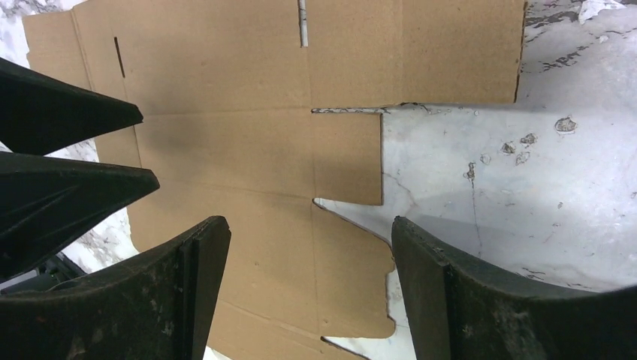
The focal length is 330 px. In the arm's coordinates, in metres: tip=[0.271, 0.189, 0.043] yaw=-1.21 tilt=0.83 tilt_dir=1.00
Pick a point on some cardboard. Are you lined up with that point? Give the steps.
Cardboard: pixel (204, 60)
Spot straight below the gripper: (342, 205)
Offset right in the picture ≈ -0.097 m
Offset up in the picture ≈ 0.080 m
Picture right, in the arm's axes = (cos(yaw), sin(yaw)) = (cos(-1.21), sin(-1.21)) = (0.353, -0.936)
Picture up, in the arm's axes = (-sin(yaw), cos(yaw)) = (0.936, 0.353)
Move = offset right × picture right + offset up × picture up = -0.097 × (0.353, -0.936) + 0.080 × (0.936, 0.353) = (0.041, 0.119) m
Target = tip + move = (0.271, 0.189) + (0.041, 0.119) = (0.312, 0.308) m
Distance to move = √(0.041² + 0.119²) = 0.126 m
Lined up (within 0.02 m)? 0.126 ≥ 0.02, so no
